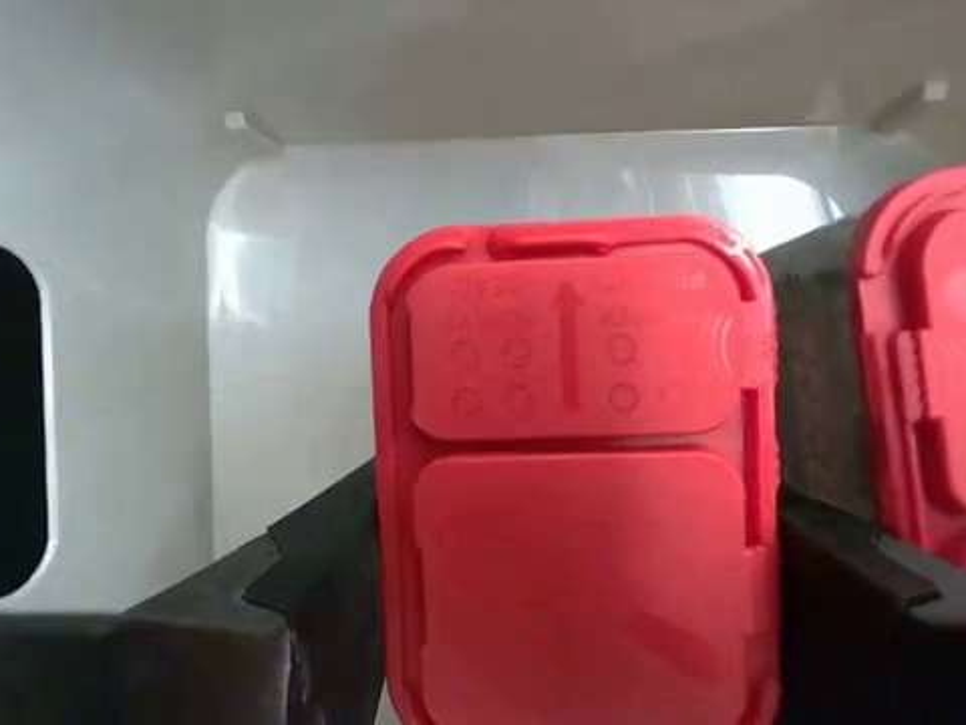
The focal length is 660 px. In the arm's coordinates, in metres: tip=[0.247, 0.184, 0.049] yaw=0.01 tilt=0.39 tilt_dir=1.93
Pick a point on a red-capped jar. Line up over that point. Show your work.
Red-capped jar: at (574, 484)
Going straight down, the gripper lands at: (562, 477)
Error right in the image: about 0.002 m
Error up in the image: about 0.005 m
Image right, in the arm's axes = (cos(yaw), sin(yaw)) = (cos(0.01), sin(0.01)) = (1.000, 0.010)
Image up, in the arm's axes = (-sin(yaw), cos(yaw)) = (-0.010, 1.000)
Move = error right * image right + error up * image up = 0.002 * (1.000, 0.010) + 0.005 * (-0.010, 1.000) = (0.002, 0.005) m
Target = tip + move = (0.247, 0.184) + (0.002, 0.005) = (0.249, 0.189) m
Length of the move = sqrt(0.002^2 + 0.005^2) = 0.005 m
Lined up before moving (within 0.02 m)? 0.005 < 0.02, so yes
